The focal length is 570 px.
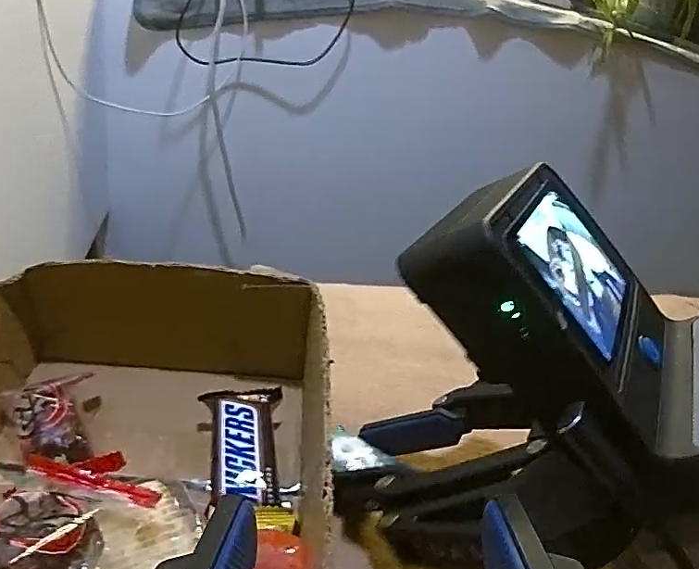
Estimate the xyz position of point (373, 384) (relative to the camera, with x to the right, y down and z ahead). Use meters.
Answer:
(0.013, 0.053, 0.301)

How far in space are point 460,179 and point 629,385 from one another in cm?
66.7

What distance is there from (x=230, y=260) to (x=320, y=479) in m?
0.644

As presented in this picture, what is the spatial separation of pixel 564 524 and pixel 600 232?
0.312ft

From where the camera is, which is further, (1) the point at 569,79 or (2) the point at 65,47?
(1) the point at 569,79

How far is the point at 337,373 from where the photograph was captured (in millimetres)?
306

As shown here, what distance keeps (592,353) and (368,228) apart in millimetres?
672

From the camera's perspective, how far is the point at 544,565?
0.260 feet

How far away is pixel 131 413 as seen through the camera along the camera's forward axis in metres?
0.258

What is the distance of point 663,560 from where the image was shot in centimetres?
13.9

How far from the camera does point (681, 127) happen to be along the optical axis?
0.757 metres

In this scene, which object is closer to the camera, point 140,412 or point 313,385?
point 313,385

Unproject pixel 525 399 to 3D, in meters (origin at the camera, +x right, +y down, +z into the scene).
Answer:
(0.045, 0.029, 0.139)

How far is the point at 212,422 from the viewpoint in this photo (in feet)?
0.775

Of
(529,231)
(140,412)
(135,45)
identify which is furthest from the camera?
(135,45)

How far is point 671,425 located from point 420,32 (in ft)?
2.085

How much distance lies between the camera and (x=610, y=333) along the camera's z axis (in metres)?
0.140

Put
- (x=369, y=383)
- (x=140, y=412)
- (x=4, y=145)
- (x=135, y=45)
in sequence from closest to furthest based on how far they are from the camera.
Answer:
(x=140, y=412) → (x=369, y=383) → (x=4, y=145) → (x=135, y=45)

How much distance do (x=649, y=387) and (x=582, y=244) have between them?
47 millimetres

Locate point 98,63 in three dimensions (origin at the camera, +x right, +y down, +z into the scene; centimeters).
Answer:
(-30.1, -27.4, 60.4)

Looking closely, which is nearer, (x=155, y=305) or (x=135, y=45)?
(x=155, y=305)

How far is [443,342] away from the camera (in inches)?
13.33

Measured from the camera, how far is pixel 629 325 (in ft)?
0.495
